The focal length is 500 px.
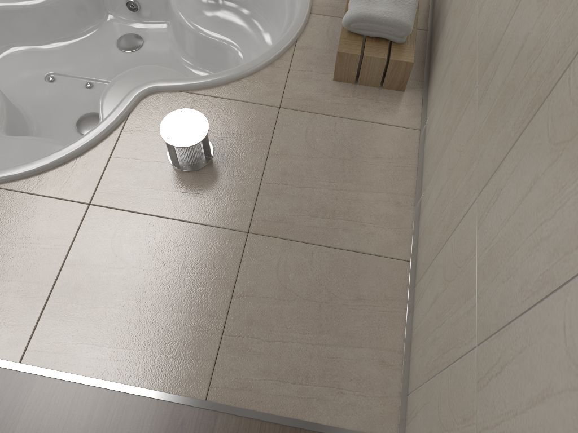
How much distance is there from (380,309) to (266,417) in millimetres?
424

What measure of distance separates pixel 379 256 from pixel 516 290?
2.48 feet

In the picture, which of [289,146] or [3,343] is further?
[289,146]

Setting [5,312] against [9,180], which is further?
[9,180]

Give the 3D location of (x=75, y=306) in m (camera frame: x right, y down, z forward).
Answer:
(-0.59, 0.25, 1.38)

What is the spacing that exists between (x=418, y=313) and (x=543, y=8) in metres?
0.79

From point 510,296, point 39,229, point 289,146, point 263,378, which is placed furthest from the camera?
point 289,146

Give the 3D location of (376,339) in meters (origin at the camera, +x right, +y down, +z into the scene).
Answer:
(0.24, 0.33, 1.36)

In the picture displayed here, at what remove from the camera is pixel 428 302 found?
49.2 inches

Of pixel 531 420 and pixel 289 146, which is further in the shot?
pixel 289 146

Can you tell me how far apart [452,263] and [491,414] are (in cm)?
40

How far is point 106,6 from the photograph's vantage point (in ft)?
9.25

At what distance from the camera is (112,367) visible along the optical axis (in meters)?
1.31

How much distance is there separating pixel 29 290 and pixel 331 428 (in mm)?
905

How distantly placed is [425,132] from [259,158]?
1.88 feet

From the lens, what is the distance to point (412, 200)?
1580mm

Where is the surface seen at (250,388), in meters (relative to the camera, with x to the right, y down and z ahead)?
(-0.10, 0.44, 1.29)

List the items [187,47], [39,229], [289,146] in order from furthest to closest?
[187,47]
[289,146]
[39,229]

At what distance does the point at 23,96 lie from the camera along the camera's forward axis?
101 inches

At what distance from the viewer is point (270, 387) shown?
4.25 feet

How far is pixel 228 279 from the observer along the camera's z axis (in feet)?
4.71

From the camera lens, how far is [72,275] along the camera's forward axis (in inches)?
56.2

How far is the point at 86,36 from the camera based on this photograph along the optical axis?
278cm
